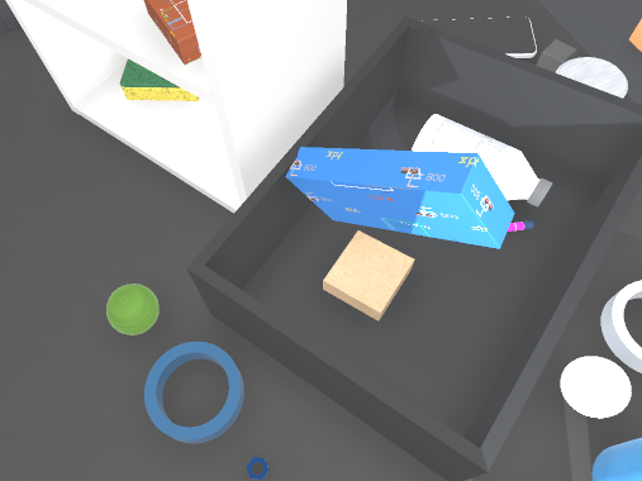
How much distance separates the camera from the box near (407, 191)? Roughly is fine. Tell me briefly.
Depth: 44cm.
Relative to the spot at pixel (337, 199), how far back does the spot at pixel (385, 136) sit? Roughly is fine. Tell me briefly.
by 17cm
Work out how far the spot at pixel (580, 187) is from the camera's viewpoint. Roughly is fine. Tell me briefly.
Roughly 66cm from the viewpoint.
